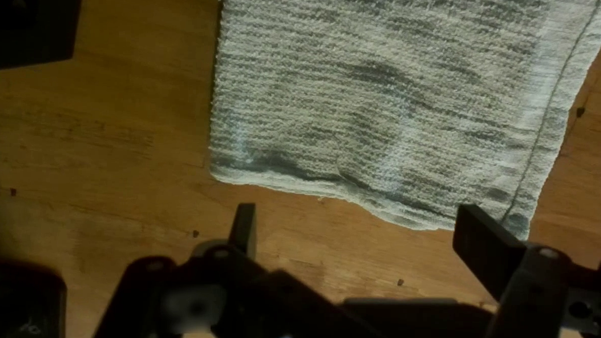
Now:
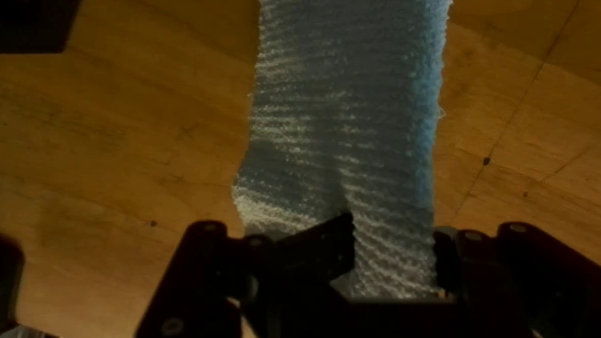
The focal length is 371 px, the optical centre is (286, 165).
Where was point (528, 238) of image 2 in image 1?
on the gripper
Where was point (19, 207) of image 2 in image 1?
[53, 234]
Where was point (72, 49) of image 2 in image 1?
[81, 53]
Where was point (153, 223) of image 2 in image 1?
[195, 233]
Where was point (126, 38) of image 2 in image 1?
[137, 31]
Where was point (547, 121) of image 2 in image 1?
out of view
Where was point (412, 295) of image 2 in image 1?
on the gripper
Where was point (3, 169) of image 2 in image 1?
[29, 196]
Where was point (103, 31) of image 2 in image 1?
[111, 26]
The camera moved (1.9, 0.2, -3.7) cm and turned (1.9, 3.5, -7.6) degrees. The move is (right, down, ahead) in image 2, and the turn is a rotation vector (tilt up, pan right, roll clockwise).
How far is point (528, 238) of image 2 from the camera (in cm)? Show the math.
Same point in image 1: it moves with the camera, so can't triangulate
Depth by eye ~ 11.8 cm
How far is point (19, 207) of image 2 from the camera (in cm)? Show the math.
Same point in image 1: (53, 234)
Lens distortion: small
Without the rotation = (53, 234) rotated by (-1.9, -3.5, 7.6) degrees = (10, 215)
Shift in x = 10 - 19 = -9 px, too small to triangulate
Depth by eye ~ 31.8 cm
